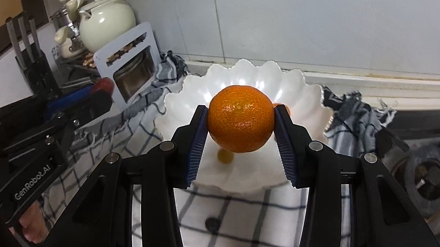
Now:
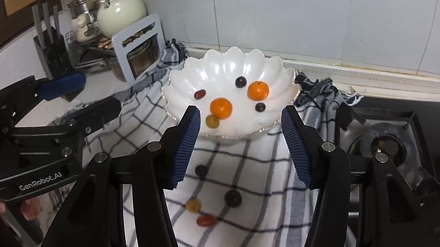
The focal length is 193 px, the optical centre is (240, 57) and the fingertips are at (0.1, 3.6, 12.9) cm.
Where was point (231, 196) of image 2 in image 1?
out of view
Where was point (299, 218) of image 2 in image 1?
out of view
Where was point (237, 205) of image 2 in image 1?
out of view
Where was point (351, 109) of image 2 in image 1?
[391, 135]
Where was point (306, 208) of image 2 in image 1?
out of view
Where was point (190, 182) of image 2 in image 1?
[200, 238]
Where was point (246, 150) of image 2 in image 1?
[266, 197]
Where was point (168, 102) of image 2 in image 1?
[165, 134]
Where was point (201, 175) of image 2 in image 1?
[213, 230]
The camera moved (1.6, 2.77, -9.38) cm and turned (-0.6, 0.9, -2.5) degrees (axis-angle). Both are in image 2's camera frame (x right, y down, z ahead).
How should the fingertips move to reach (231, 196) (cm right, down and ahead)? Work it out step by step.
Match in image 1: out of view, so can't triangulate
Estimated depth ~ 22.6 cm
Right of the camera ~ -1.3 cm
Down from the camera ~ 20.3 cm
From the fingertips = (right, down, depth) - fingertips = (-1.3, 20.3, 22.6) - (0.1, 3.6, 12.9) = (-1.4, 16.7, 9.7) cm
Between the fingers? no
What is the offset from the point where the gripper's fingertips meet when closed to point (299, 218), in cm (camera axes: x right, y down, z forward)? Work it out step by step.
Match in image 1: out of view, so can't triangulate
Estimated depth ~ 18.8 cm
Right of the camera ~ 8.1 cm
Down from the camera ~ 22.3 cm
From the fingertips = (right, down, depth) - fingertips = (8.1, 22.3, 18.8) - (0.1, 3.6, 12.9) = (8.0, 18.7, 5.9) cm
Between the fingers? no
